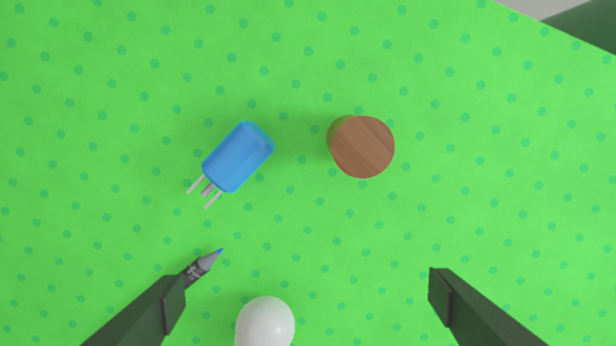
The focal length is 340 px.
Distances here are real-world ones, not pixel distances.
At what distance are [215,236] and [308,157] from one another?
0.258ft

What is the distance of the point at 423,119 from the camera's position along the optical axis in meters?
0.21

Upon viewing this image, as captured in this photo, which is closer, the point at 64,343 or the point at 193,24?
the point at 193,24

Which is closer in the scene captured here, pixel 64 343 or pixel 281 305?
pixel 281 305

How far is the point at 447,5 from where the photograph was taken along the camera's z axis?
194mm

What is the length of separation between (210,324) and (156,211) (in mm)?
84

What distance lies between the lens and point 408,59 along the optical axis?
19.9cm

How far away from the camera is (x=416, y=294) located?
226 mm

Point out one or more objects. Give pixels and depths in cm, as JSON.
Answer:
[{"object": "bulb", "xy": [265, 323], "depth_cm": 19.5}, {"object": "charger", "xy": [235, 160], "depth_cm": 18.0}, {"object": "cylinder", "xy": [360, 145], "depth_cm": 15.3}]

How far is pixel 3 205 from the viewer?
21.6 cm

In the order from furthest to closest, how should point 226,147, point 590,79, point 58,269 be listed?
point 58,269 > point 590,79 > point 226,147

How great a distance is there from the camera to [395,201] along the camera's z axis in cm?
21.4

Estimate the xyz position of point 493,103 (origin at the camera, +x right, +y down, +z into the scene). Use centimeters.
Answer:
(11.0, -4.1, 20.4)

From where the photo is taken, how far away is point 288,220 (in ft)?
0.71

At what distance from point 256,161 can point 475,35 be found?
0.14 meters

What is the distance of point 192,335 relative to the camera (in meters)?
0.23

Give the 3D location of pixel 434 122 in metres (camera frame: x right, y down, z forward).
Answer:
(0.076, -0.030, 0.206)
